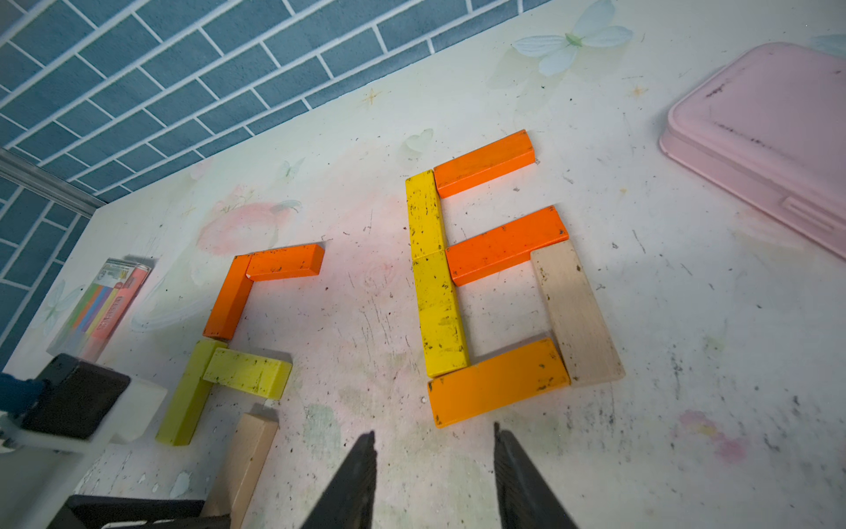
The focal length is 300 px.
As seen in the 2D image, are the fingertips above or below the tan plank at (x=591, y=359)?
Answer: Below.
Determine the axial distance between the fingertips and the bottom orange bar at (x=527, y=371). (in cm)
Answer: Roughly 7.8 centimeters.
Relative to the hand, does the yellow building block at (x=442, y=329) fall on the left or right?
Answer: Right.
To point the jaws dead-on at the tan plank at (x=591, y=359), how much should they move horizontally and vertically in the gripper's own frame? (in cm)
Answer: Right by 9.7 centimeters; down by 3.3 centimeters.
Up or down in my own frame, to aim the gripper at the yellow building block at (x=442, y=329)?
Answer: Down.
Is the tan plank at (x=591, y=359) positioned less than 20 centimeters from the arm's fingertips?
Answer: Yes.
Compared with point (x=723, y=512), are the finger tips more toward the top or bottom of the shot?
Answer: Top.
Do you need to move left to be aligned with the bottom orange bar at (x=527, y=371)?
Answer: No.
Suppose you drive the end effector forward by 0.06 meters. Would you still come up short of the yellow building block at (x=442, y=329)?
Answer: Yes.
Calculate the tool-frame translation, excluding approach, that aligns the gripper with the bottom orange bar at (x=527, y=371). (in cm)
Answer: Right by 6.2 centimeters; down by 4.6 centimeters.
